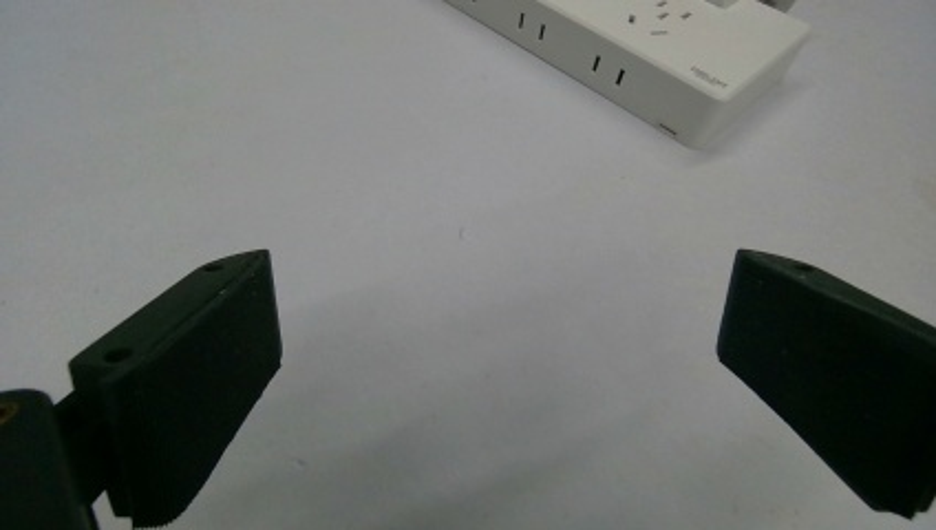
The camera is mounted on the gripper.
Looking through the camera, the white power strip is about 0.185 m away.
